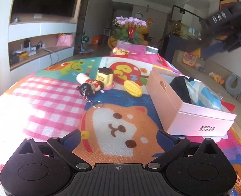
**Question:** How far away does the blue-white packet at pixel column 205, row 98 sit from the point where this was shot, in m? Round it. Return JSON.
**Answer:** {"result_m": 0.21}

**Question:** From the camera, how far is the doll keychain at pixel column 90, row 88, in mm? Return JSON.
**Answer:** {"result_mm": 242}

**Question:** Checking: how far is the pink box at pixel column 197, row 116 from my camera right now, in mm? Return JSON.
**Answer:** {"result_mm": 179}

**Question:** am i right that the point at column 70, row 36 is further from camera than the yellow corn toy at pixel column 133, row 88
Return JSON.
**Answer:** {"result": true}

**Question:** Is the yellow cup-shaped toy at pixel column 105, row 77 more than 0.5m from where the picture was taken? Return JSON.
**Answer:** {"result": false}

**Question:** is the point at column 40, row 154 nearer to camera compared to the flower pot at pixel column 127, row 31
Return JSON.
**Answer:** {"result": true}

